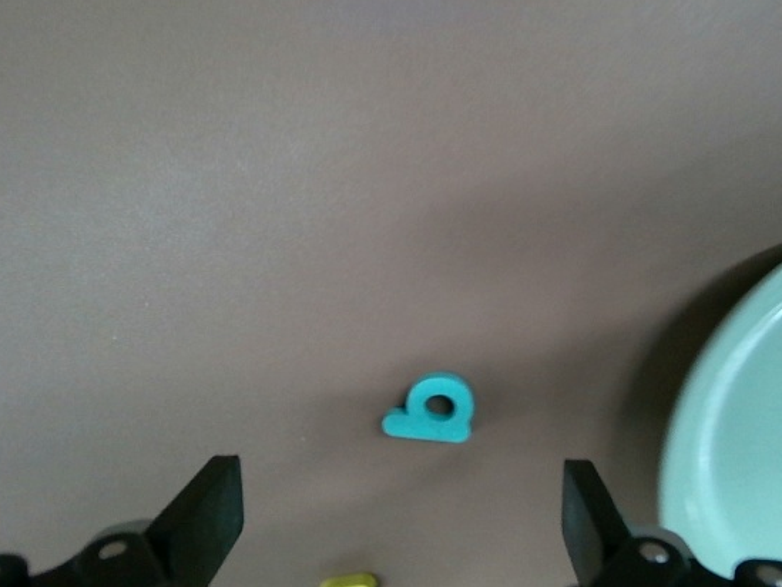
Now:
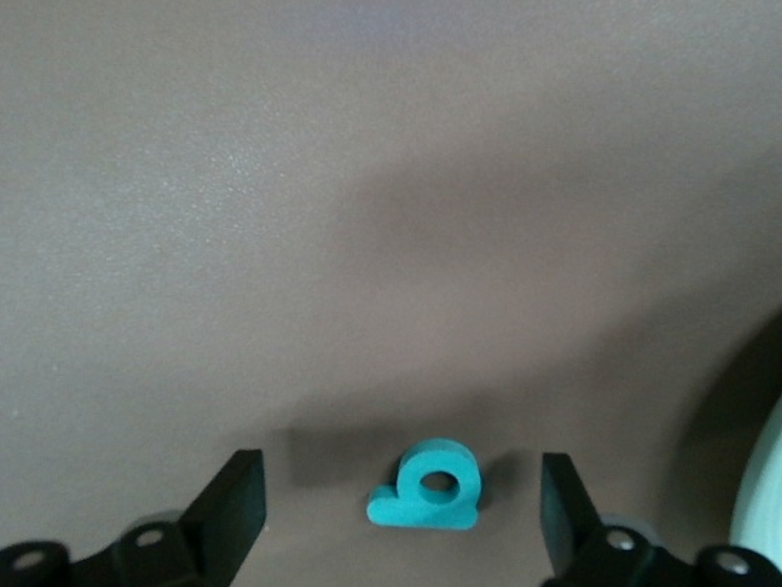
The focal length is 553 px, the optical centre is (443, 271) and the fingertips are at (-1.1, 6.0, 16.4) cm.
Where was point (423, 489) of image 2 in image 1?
[427, 409]
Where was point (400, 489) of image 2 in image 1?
[409, 408]
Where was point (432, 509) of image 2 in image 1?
[433, 425]
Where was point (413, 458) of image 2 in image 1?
[420, 384]
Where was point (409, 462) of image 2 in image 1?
[417, 387]
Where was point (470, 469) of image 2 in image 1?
[465, 394]
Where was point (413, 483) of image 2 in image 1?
[419, 404]
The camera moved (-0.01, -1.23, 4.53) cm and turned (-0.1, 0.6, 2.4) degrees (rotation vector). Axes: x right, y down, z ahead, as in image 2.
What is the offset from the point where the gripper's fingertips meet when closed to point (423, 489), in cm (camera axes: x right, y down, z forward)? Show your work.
Same point in image 1: (427, 409)
Lens distortion: small
Corrected for the turn = (427, 409) rotated by (0.1, -0.6, -2.4) degrees = (427, 409)
Parallax in y = 409 - 489 = -80 px
Pixels from centre = 409 - 271 = 138 px
Depth = (focal length · move down - pixels from centre · move ahead) / parallax = (553 · (-1.23) - 138 · 4.53) / (-80) = (-680.19 - 625.14) / (-80) = -1305.33 / (-80) = 16.3 cm
Right of the camera = (x - centre x) · depth / focal length = (423 - 443) · 16.3 / 553 = -0.6 cm
Down from the camera = (y - centre y) · depth / focal length = (489 - 271) · 16.3 / 553 = 6.4 cm
From the fingertips = (right, down, depth) - fingertips = (-0.6, 6.4, 16.3) - (-1.1, 6.0, 16.4) = (0.5, 0.4, -0.1) cm
Is that point where the fingertips would close? yes
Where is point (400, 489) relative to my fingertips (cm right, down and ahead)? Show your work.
Same point in image 1: (409, 408)
Lens distortion: small
Corrected for the turn = (409, 408) rotated by (0.1, -0.6, -2.4) degrees = (409, 408)
Parallax in y = 408 - 489 = -81 px
Pixels from centre = 408 - 271 = 137 px
Depth = (focal length · move down - pixels from centre · move ahead) / parallax = (553 · (-1.23) - 137 · 4.53) / (-81) = (-680.19 - 620.61) / (-81) = -1300.8 / (-81) = 16.1 cm
Right of the camera = (x - centre x) · depth / focal length = (400 - 443) · 16.1 / 553 = -1.3 cm
Down from the camera = (y - centre y) · depth / focal length = (489 - 271) · 16.1 / 553 = 6.3 cm
From the fingertips = (right, down, depth) - fingertips = (-1.3, 6.3, 16.1) - (-1.1, 6.0, 16.4) = (-0.2, 0.3, -0.3) cm
Is that point where the fingertips would close? yes
